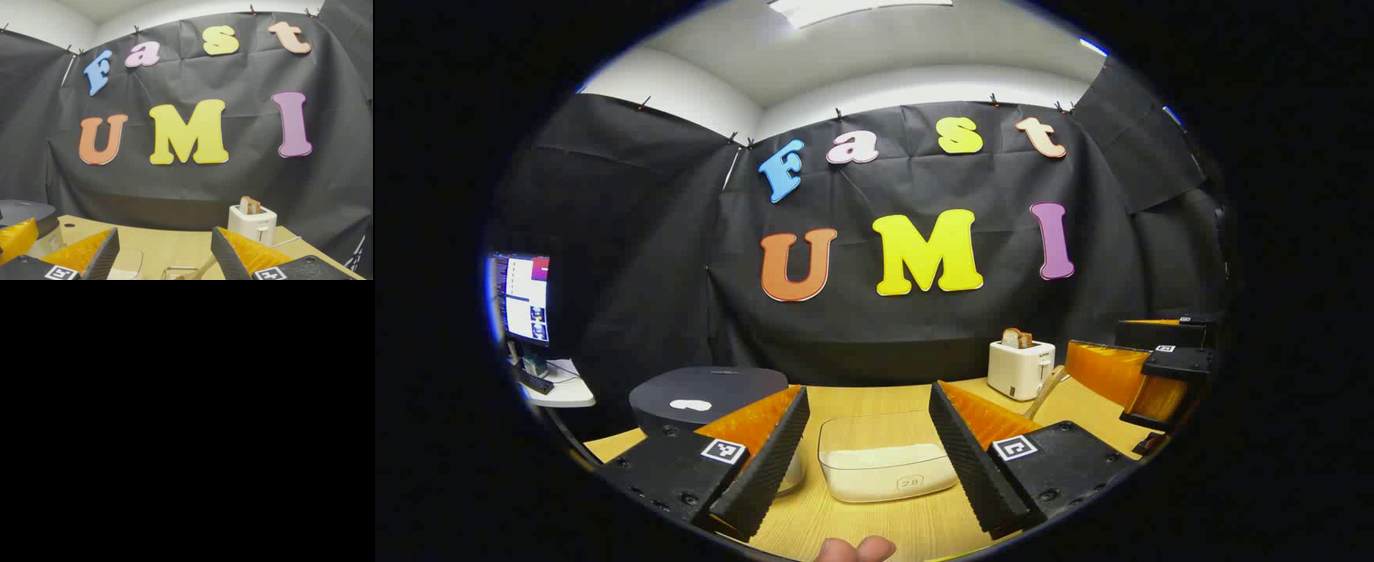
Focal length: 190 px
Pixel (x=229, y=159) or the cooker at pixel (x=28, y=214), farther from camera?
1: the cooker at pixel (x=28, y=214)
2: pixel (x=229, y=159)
2
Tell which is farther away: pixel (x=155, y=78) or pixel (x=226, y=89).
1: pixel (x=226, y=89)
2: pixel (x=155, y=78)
2
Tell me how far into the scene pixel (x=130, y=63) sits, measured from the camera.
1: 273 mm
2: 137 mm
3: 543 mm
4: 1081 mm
4
